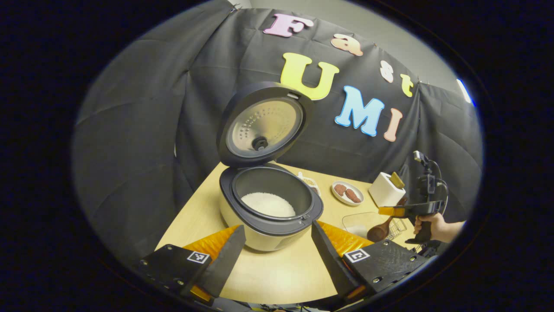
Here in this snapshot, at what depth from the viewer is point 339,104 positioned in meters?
0.767

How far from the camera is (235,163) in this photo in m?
0.371

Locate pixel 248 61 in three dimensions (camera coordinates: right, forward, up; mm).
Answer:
(-170, 595, 652)

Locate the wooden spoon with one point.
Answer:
(380, 232)

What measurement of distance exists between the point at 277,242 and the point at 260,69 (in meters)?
0.886

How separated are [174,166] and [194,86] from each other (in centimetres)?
58.1

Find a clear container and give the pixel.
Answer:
[357,223]

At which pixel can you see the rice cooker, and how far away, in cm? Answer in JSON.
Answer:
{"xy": [268, 216], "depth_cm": 27.4}

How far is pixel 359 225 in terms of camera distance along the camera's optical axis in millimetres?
483

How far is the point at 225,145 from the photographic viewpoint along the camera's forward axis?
30.5 centimetres

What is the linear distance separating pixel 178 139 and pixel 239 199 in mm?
753

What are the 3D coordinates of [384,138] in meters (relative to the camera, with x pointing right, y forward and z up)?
(0.879, 0.881, 0.200)

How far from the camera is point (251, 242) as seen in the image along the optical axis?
0.277 m

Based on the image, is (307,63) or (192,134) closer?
(307,63)

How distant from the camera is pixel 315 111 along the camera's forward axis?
787 mm

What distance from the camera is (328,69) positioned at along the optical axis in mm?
642

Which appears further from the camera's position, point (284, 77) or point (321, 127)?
point (321, 127)

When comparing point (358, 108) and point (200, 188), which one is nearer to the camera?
point (200, 188)

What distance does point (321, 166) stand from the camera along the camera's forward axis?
3.191 ft

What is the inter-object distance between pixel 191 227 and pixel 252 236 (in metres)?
0.226
